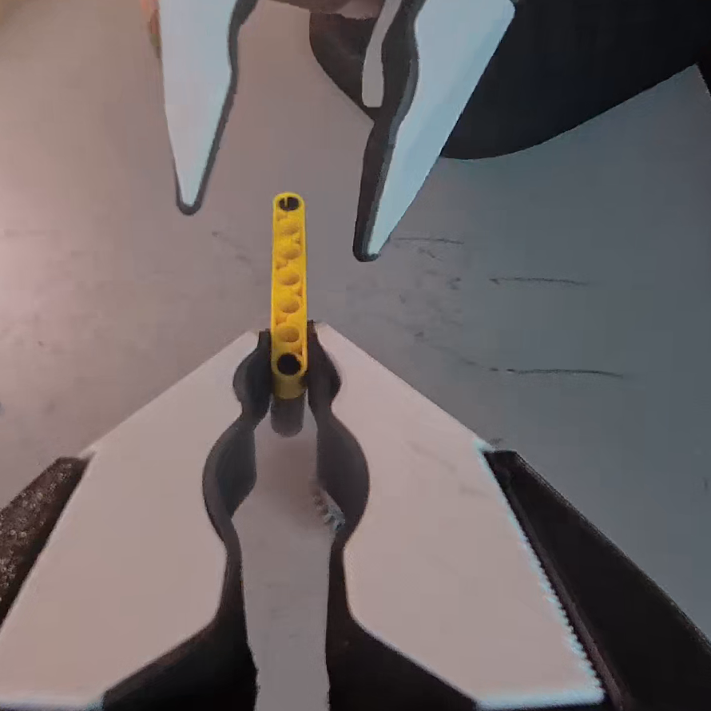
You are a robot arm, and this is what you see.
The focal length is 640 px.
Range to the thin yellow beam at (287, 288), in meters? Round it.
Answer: 0.15 meters.
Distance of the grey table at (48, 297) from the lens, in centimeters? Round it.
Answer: 22 centimeters.
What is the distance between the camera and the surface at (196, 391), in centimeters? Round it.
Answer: 11 centimeters.
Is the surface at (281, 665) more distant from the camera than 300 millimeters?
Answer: No.
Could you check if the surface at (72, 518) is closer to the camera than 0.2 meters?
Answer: Yes.
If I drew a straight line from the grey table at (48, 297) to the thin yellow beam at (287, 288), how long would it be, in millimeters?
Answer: 124 millimeters.
